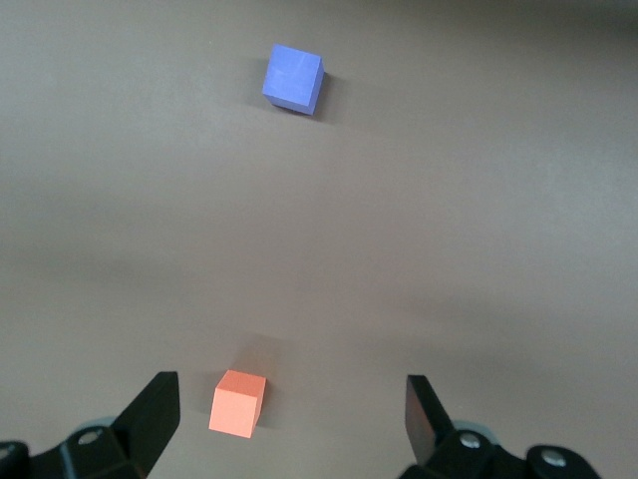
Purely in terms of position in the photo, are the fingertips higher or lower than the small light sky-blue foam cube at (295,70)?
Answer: The fingertips are lower in the photo.
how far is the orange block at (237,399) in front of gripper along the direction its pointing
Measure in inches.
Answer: Still 13.7in.
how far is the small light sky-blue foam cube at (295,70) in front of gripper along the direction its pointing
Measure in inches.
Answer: Still 12.9in.
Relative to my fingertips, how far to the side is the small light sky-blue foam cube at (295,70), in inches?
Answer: Looks like 0.7in to the left.
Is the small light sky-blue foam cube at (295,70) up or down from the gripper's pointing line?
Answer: It's up in the gripper's frame.
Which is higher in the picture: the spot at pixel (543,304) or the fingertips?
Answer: In the picture, the spot at pixel (543,304) appears higher than the fingertips.
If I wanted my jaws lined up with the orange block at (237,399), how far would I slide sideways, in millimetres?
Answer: Something like 102mm to the left.
